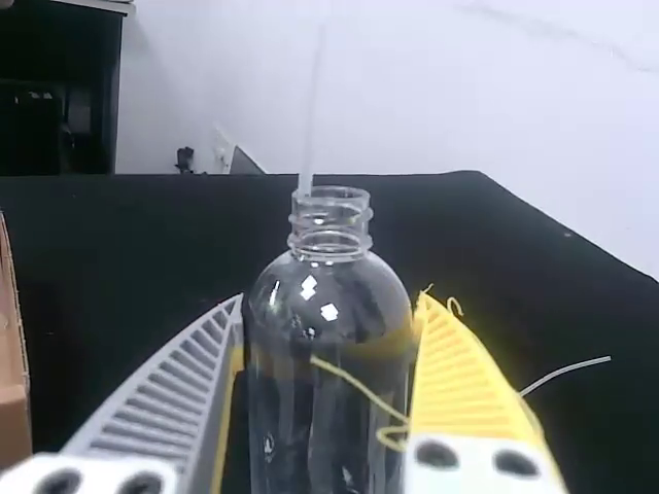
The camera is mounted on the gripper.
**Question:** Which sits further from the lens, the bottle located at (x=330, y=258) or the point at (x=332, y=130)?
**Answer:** The point at (x=332, y=130), I'd say.

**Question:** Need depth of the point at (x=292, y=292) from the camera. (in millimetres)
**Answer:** Around 112 mm.

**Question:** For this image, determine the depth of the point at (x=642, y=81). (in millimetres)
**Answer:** 583 mm or so.

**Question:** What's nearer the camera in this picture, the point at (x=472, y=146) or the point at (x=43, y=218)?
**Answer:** The point at (x=43, y=218), it seems.

